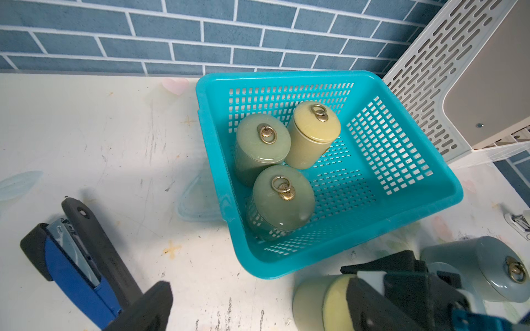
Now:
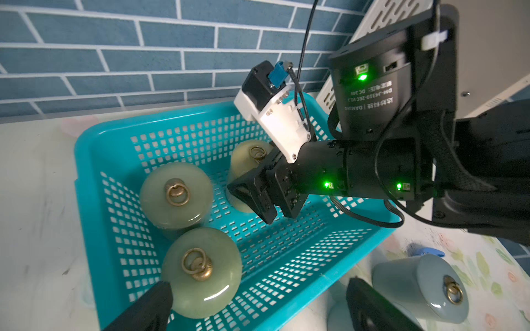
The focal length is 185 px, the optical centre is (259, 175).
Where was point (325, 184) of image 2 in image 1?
moved
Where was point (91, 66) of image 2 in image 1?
[192, 35]
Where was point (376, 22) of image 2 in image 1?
[457, 9]
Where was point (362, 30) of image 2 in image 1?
[439, 18]
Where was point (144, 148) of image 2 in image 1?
[235, 102]
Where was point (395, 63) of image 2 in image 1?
moved
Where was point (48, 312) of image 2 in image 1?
[155, 215]
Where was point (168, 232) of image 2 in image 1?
[253, 167]
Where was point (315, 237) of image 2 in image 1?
[367, 208]
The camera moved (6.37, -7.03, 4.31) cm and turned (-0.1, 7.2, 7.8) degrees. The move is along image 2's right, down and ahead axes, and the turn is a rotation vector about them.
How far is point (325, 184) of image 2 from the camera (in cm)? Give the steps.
Same point in image 1: it moved, so can't triangulate
Depth by eye ≈ 16.9 cm
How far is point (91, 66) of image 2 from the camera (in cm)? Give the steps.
Same point in image 1: (192, 35)
Lens distortion: small, but non-square pixels can throw off triangulation
Depth by eye ≈ 30.5 cm
